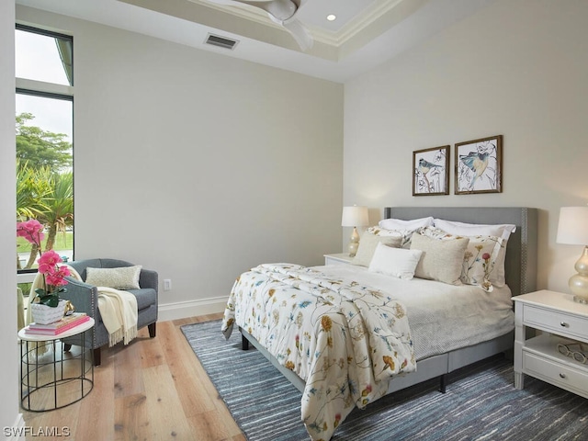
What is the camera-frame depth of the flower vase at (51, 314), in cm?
213.7
